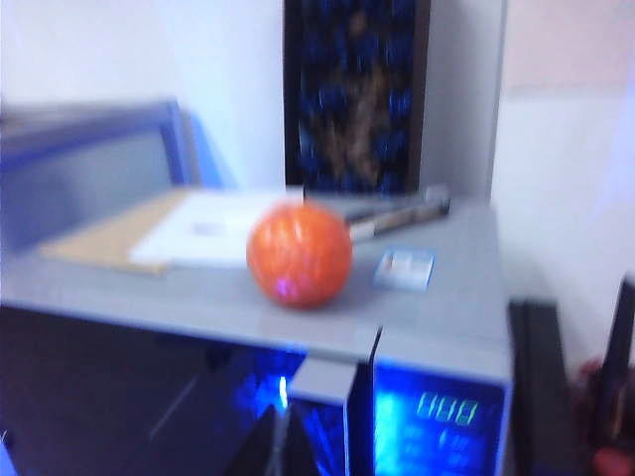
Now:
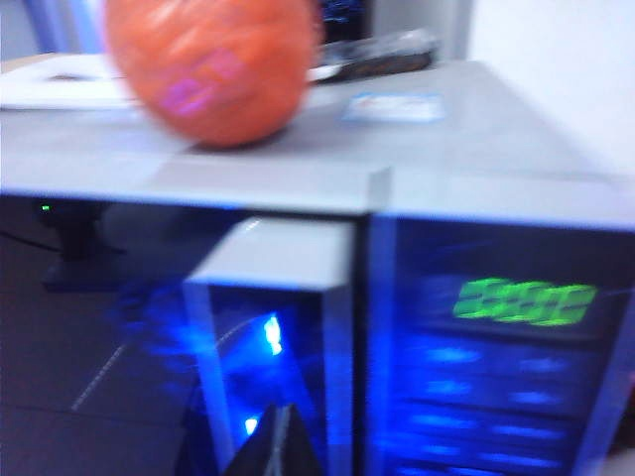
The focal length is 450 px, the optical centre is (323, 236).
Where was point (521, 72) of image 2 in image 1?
[539, 200]
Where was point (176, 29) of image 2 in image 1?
[282, 266]
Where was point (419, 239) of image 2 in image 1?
[393, 375]
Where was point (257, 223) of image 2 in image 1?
[315, 361]
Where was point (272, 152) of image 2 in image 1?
[326, 311]
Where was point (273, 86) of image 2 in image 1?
[327, 285]
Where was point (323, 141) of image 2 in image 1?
[356, 302]
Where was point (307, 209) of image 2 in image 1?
[338, 356]
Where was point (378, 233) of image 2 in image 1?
[373, 370]
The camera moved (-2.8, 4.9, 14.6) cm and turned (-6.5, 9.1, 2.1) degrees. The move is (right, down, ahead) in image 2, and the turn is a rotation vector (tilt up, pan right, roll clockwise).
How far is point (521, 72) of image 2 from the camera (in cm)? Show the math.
In image 1: (539, 200)
Lens distortion: small
With the camera's turn undone = (539, 200) rotated by (6.5, -9.1, -2.1) degrees = (457, 145)
Parallax in y = 145 − 72 = 73 px
Pixels from centre = 145 − 236 = -91 px
Depth = (focal length × move down − pixels from centre × move ahead) / parallax = (450 × 4.9 − (-91) × 14.6) / 73 = (2205 − (-1328.6)) / 73 = 3533.6 / 73 = 48.4 cm
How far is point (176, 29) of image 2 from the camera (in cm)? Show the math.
In image 1: (282, 266)
Lens distortion: small
With the camera's turn undone = (282, 266) rotated by (6.5, -9.1, -2.1) degrees = (209, 218)
Parallax in y = 218 − 29 = 189 px
Pixels from centre = 218 − 236 = -18 px
Depth = (focal length × move down − pixels from centre × move ahead) / parallax = (450 × 4.9 − (-18) × 14.6) / 189 = (2205 − (-262.8)) / 189 = 2467.8 / 189 = 13.1 cm
